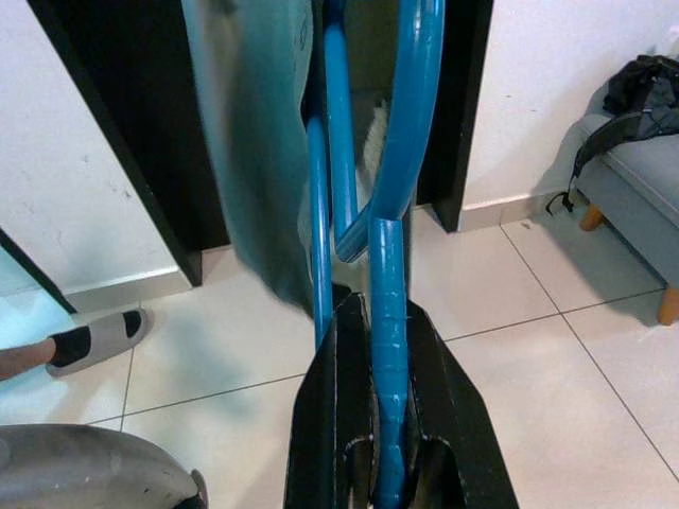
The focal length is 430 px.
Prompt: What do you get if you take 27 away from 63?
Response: Taking 27 away from 63 leaves 36.

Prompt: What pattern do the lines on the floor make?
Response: Thin dark lines divide the floor into large, pale tiles.

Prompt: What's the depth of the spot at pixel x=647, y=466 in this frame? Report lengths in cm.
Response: 83.0

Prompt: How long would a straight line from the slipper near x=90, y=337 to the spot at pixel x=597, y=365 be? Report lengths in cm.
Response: 121.4

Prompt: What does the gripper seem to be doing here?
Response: Gripping a blue tubular frame

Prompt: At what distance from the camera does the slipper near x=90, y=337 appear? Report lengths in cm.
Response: 107.3

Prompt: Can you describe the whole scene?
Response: Black gripper jaws are closed around a blue tubular frame, with a teal cloth hanging beside it. The room has a pale tiled floor, white walls and a dark doorway. Someone's foot is visible on the left, and a grey padded seat with a dark bag on it is on the right.

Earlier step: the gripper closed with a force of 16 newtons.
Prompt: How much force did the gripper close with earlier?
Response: 16 newtons

